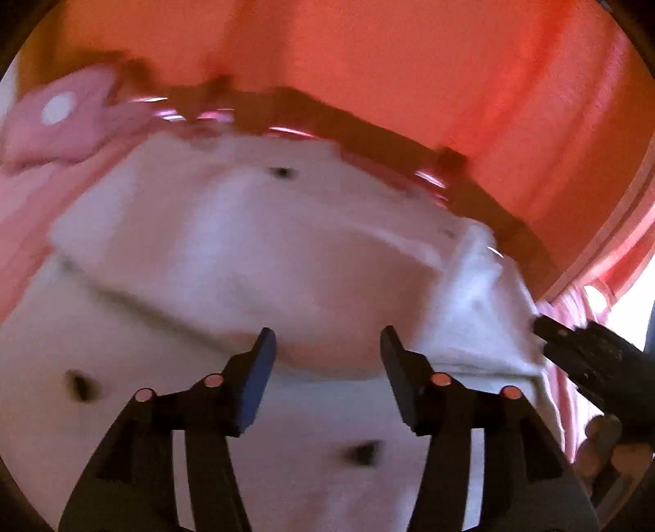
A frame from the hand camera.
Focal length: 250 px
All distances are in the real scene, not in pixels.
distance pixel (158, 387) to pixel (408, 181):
13.7 in
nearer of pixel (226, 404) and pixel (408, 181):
pixel (226, 404)
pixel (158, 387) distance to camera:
3.7 in
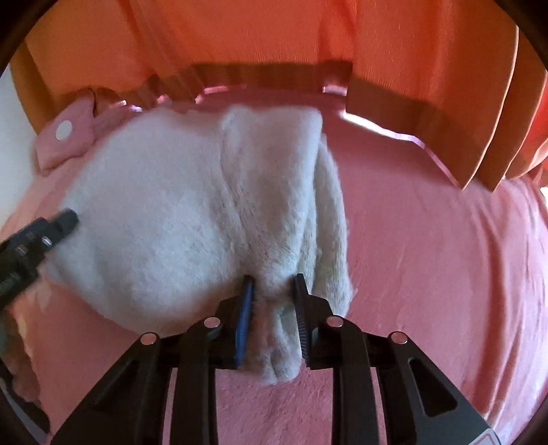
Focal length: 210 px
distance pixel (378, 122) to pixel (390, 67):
3.7 in
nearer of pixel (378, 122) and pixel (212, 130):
pixel (212, 130)
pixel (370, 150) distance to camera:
9.5 in
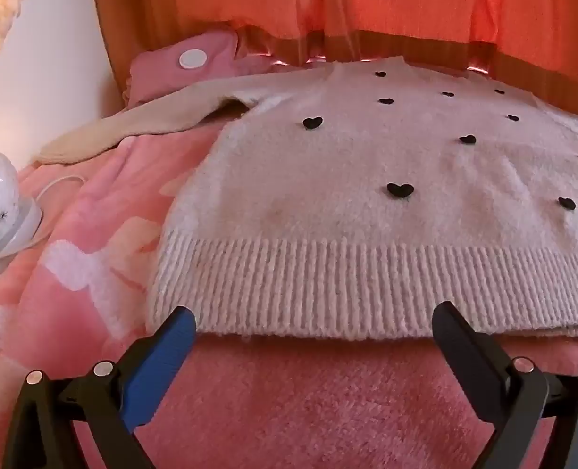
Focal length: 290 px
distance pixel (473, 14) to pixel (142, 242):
24.6 in
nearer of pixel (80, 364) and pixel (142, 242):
pixel (80, 364)
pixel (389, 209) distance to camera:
7.5 in
